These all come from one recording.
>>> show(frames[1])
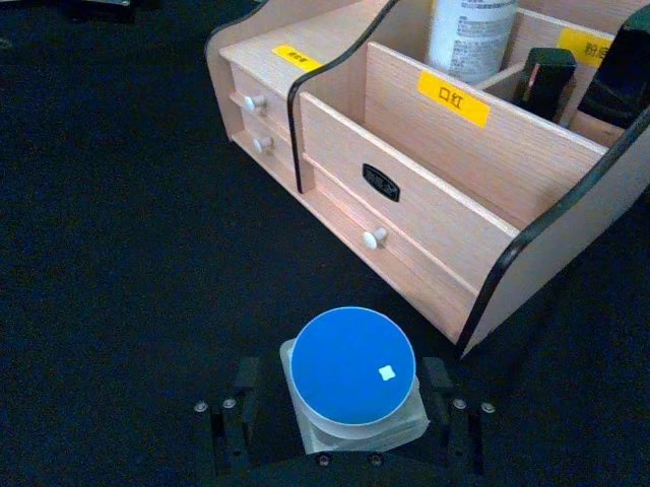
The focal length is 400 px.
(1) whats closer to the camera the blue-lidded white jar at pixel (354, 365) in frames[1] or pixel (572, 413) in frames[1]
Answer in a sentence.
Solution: Of the blue-lidded white jar at pixel (354, 365) in frames[1] and pixel (572, 413) in frames[1], the camera is closer to the blue-lidded white jar at pixel (354, 365) in frames[1].
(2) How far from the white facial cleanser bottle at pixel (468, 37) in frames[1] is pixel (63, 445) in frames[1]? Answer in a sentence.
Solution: The distance from pixel (63, 445) in frames[1] to the white facial cleanser bottle at pixel (468, 37) in frames[1] is 30.9 cm.
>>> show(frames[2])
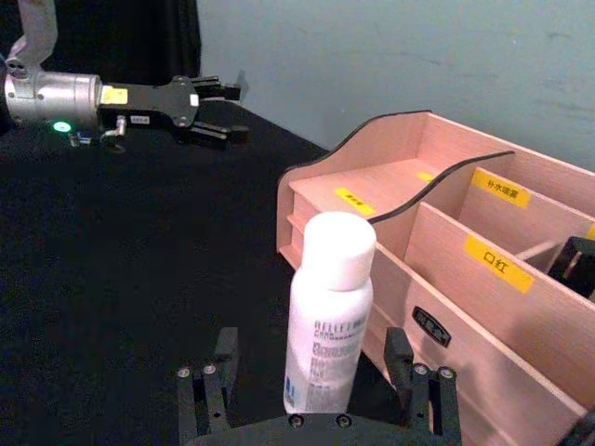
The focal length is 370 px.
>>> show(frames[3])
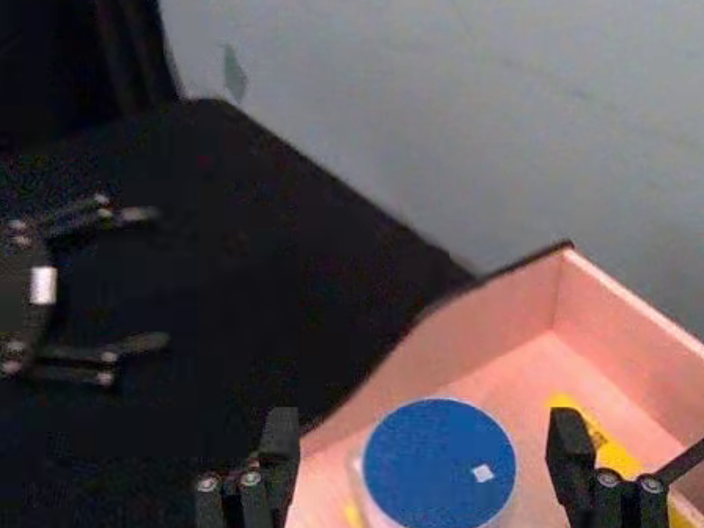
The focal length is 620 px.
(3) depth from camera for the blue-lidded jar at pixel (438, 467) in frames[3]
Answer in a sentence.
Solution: The estimated depth of the blue-lidded jar at pixel (438, 467) in frames[3] from the camera is 20.7 cm.
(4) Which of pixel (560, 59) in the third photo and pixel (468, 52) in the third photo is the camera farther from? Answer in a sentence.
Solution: Between pixel (560, 59) in the third photo and pixel (468, 52) in the third photo, the object deeper in the scene is pixel (468, 52) in the third photo.
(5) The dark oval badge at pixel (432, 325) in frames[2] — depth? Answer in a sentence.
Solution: The distance from the camera to the dark oval badge at pixel (432, 325) in frames[2] is 22.7 cm.
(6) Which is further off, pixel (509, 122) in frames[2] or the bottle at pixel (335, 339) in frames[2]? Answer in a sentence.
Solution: Of pixel (509, 122) in frames[2] and the bottle at pixel (335, 339) in frames[2], the one sitting further away is pixel (509, 122) in frames[2].
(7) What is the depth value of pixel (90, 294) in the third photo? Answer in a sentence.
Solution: Pixel (90, 294) in the third photo lies at roughly 51.7 cm from the camera.
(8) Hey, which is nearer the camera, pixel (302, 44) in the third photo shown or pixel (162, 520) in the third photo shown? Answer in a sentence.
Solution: For pixel (302, 44) in the third photo shown versus pixel (162, 520) in the third photo shown, closer to the camera is pixel (162, 520) in the third photo shown.
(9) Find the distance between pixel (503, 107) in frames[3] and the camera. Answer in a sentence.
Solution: Pixel (503, 107) in frames[3] has a depth from the camera of 38.6 cm.
